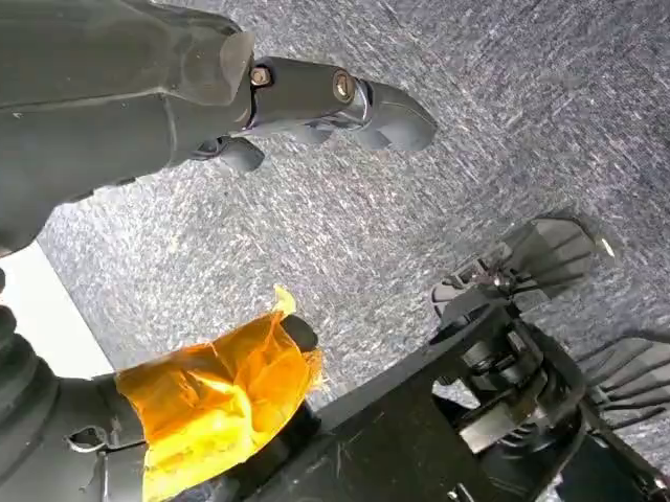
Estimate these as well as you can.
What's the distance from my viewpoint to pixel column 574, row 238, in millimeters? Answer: approximately 601 mm
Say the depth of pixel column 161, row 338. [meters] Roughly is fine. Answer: approximately 1.19 m
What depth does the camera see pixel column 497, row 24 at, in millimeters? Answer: approximately 595 mm
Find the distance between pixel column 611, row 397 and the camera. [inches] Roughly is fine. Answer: approximately 24 in
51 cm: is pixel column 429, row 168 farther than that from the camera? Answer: yes
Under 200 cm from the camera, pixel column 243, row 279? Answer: yes
